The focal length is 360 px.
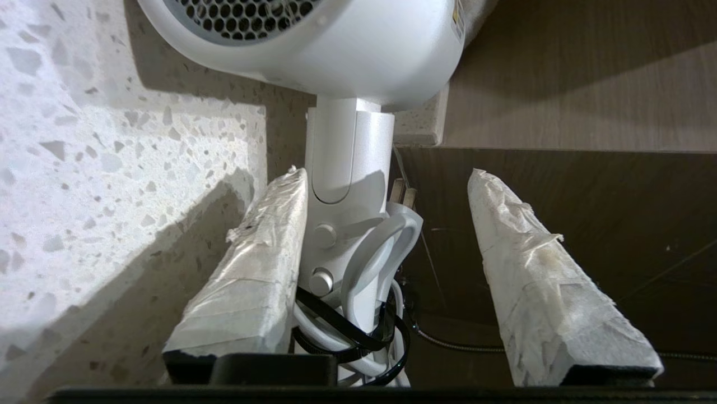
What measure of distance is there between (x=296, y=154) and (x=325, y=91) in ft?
0.178

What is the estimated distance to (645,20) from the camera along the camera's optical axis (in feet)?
0.981

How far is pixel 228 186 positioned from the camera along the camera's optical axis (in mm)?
132

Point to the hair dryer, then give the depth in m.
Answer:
[341, 169], 0.140 m

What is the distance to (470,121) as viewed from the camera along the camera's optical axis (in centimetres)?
30.9

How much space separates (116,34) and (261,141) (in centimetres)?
6.5

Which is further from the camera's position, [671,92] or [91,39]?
[671,92]

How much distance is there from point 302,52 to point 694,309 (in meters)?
0.689

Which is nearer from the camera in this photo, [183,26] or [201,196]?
[183,26]

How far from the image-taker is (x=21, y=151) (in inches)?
2.86

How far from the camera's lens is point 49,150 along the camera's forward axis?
77 millimetres

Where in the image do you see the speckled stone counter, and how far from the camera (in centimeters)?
[101, 169], 8.8 centimeters

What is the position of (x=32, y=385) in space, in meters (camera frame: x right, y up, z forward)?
(-0.070, -0.039, 0.078)

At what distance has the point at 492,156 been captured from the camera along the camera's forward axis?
0.306 m

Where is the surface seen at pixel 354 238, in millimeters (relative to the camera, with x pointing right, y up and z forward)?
(-2, -14, 142)

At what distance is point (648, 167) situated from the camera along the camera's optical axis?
27.6 cm

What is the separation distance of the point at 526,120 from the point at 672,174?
117 mm

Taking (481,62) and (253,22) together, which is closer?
(253,22)

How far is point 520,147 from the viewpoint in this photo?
29.1 cm

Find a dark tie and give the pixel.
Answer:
(346, 325)
